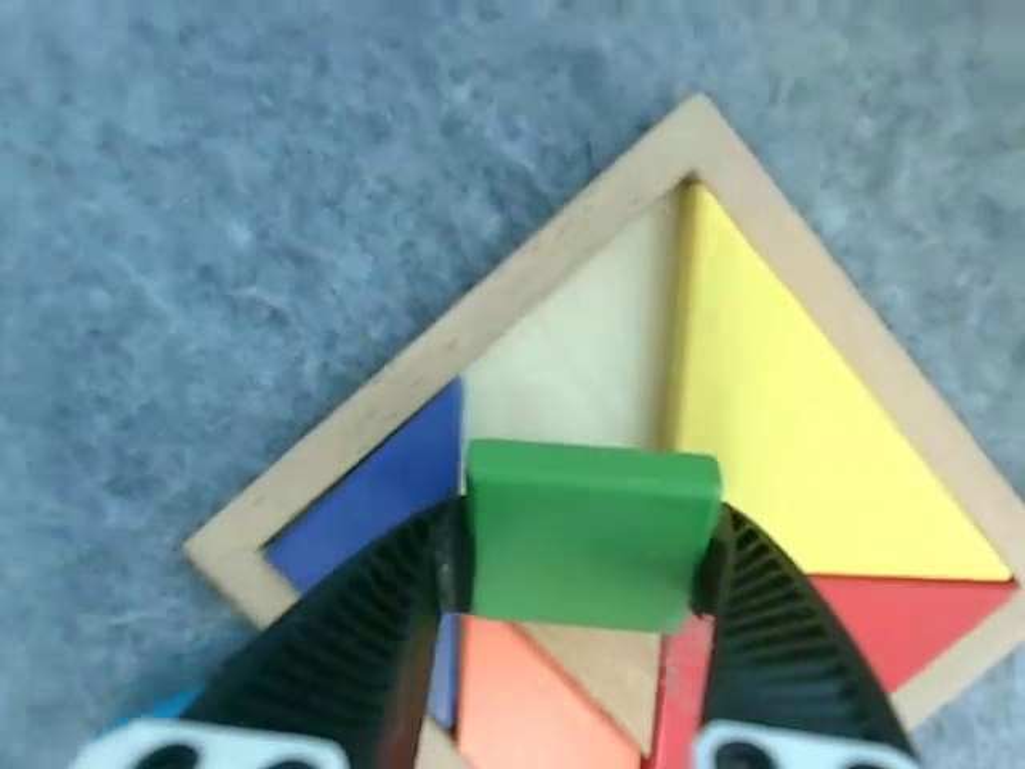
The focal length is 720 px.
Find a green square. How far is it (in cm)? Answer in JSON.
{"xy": [593, 535], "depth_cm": 10.8}
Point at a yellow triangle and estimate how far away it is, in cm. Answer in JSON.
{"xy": [812, 455], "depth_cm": 13.2}
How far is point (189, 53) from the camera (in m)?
0.122
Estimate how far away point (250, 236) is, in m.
0.127
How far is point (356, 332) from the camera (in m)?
0.131
